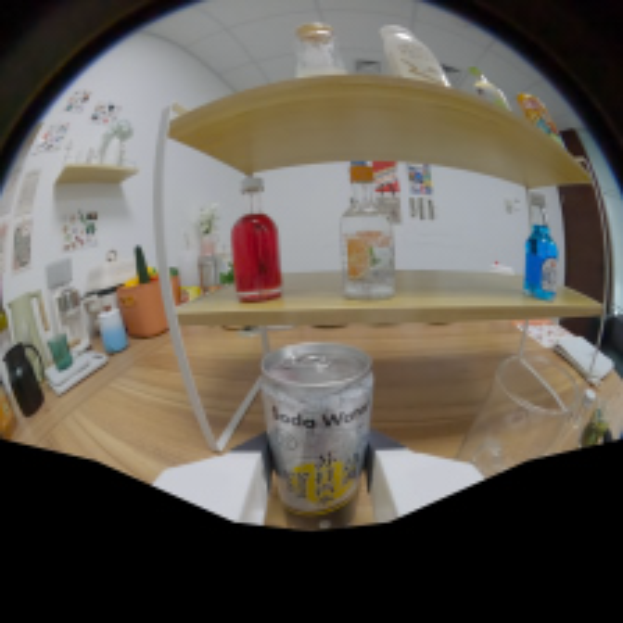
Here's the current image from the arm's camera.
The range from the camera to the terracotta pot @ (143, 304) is 21.1 inches.
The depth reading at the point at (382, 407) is 11.2 inches.
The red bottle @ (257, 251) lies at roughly 6.8 inches from the camera.
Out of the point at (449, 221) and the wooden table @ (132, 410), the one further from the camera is the point at (449, 221).
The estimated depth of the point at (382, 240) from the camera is 6.0 inches.
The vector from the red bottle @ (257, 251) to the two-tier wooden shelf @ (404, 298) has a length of 4.4 inches.
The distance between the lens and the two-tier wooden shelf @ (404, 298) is 6.5 inches.
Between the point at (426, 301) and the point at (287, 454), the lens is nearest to the point at (287, 454).
